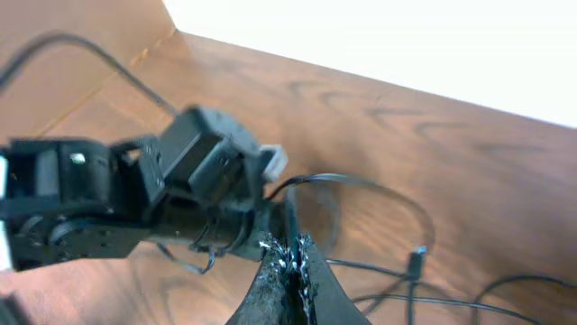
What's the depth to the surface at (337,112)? Around 603 millimetres
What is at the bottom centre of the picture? It is a dark, pointed gripper tip, which looks like part of the device holding the camera.
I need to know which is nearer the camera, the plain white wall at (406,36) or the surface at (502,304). The surface at (502,304)
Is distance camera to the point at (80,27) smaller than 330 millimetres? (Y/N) N
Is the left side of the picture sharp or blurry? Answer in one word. Blurry
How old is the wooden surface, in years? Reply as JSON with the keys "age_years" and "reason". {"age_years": null, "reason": "The photo can't show how old the wooden surface is."}
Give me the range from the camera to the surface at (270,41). Around 747 millimetres
